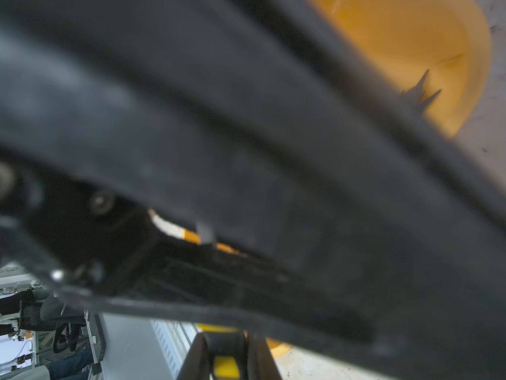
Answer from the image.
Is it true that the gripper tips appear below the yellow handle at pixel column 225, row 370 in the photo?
No.
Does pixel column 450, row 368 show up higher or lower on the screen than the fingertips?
Pixel column 450, row 368 is lower in the image.
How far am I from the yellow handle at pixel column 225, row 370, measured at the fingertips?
From the fingertips, the distance to the yellow handle at pixel column 225, row 370 comes to 0.017 metres.
